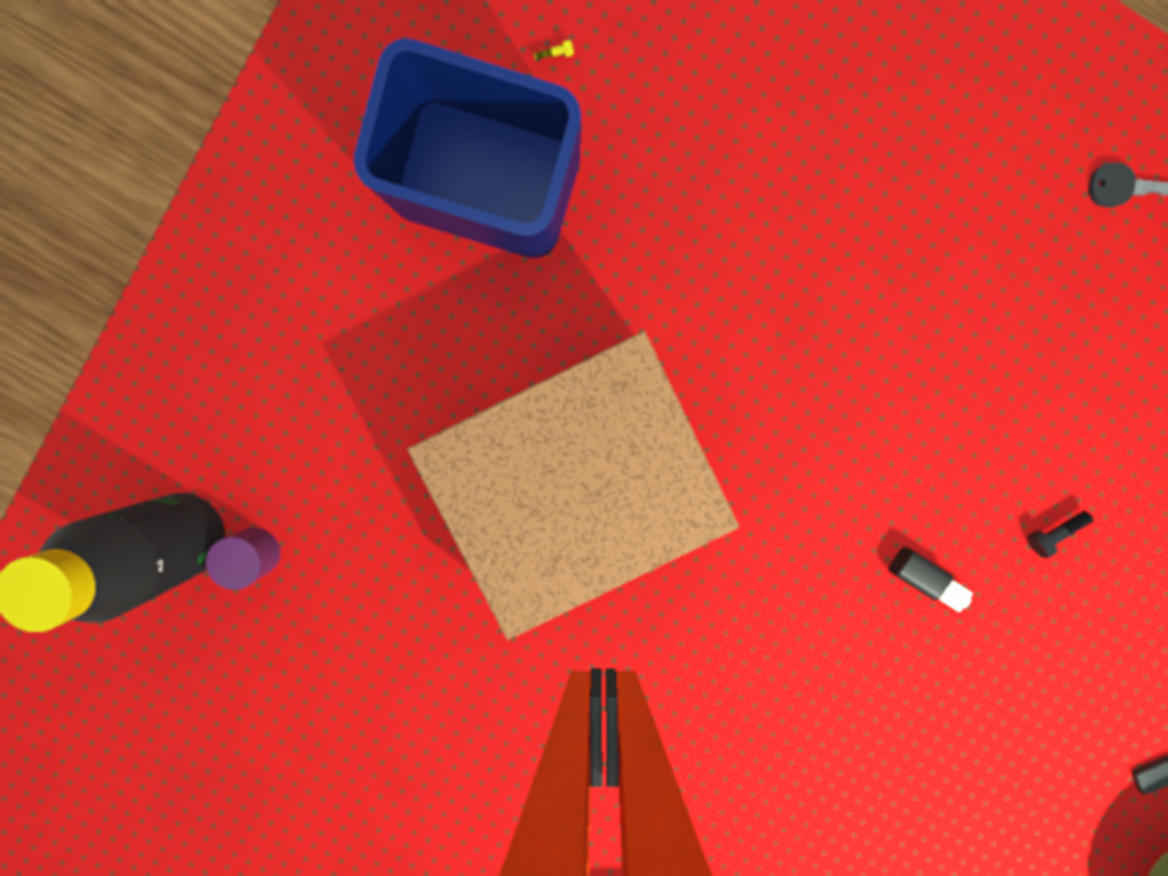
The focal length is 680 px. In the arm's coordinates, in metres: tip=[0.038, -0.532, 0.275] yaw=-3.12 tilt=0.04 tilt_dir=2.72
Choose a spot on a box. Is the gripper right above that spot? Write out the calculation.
Box: pixel (573, 486)
Where the gripper would land: (589, 520)
Offset right in the picture: about -0.007 m
Offset up in the picture: about 0.017 m
Picture right, in the arm's axes = (cos(yaw), sin(yaw)) = (cos(-3.12), sin(-3.12)) = (-1.000, -0.022)
Picture up, in the arm's axes = (-sin(yaw), cos(yaw)) = (0.022, -1.000)
Move = offset right * picture right + offset up * picture up = -0.007 * (-1.000, -0.022) + 0.017 * (0.022, -1.000) = (0.007, -0.017) m
Goal = tip + move = (0.038, -0.532) + (0.007, -0.017) = (0.045, -0.549) m
Distance to move = sqrt(0.007^2 + (-0.017)^2) = 0.018 m
Lined up (within 0.02 m)? 0.018 < 0.02, so yes
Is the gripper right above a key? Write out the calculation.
Key: pixel (1119, 185)
Where the gripper would land: (589, 520)
Offset right in the picture: about 0.280 m
Offset up in the picture: about 0.164 m
Picture right, in the arm's axes = (cos(yaw), sin(yaw)) = (cos(-3.12), sin(-3.12)) = (-1.000, -0.022)
Picture up, in the arm's axes = (-sin(yaw), cos(yaw)) = (0.022, -1.000)
Move = offset right * picture right + offset up * picture up = 0.280 * (-1.000, -0.022) + 0.164 * (0.022, -1.000) = (-0.276, -0.170) m
Goal = tip + move = (0.038, -0.532) + (-0.276, -0.170) = (-0.238, -0.702) m
Distance to move = sqrt((-0.276)^2 + (-0.170)^2) = 0.324 m
Lined up (within 0.02 m)? 0.324 >= 0.02, so no
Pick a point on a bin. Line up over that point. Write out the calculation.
Bin: pixel (469, 146)
Where the gripper would land: (589, 520)
Offset right in the picture: about -0.058 m
Offset up in the picture: about 0.186 m
Picture right, in the arm's axes = (cos(yaw), sin(yaw)) = (cos(-3.12), sin(-3.12)) = (-1.000, -0.022)
Picture up, in the arm's axes = (-sin(yaw), cos(yaw)) = (0.022, -1.000)
Move = offset right * picture right + offset up * picture up = -0.058 * (-1.000, -0.022) + 0.186 * (0.022, -1.000) = (0.062, -0.185) m
Goal = tip + move = (0.038, -0.532) + (0.062, -0.185) = (0.100, -0.717) m
Distance to move = sqrt(0.062^2 + (-0.185)^2) = 0.195 m
Lined up already (within 0.02 m)? 0.195 >= 0.02, so no
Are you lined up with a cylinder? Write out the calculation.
Cylinder: pixel (243, 557)
Where the gripper would land: (589, 520)
Offset right in the picture: about -0.175 m
Offset up in the picture: about -0.021 m
Picture right, in the arm's axes = (cos(yaw), sin(yaw)) = (cos(-3.12), sin(-3.12)) = (-1.000, -0.022)
Picture up, in the arm's axes = (-sin(yaw), cos(yaw)) = (0.022, -1.000)
Move = offset right * picture right + offset up * picture up = -0.175 * (-1.000, -0.022) + (-0.021) * (0.022, -1.000) = (0.175, 0.025) m
Goal = tip + move = (0.038, -0.532) + (0.175, 0.025) = (0.213, -0.507) m
Distance to move = sqrt(0.175^2 + 0.025^2) = 0.177 m
Lined up (within 0.02 m)? 0.177 >= 0.02, so no
